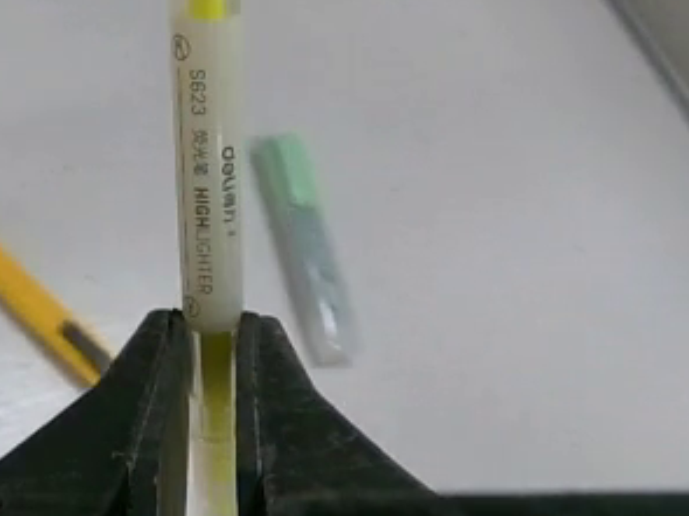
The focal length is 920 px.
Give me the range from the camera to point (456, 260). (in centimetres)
49 cm
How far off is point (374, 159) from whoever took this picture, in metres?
0.50 m
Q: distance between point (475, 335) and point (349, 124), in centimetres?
13 cm
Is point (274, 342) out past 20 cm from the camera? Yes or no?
no
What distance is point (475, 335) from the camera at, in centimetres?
48 cm
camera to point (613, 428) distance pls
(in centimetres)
49 cm
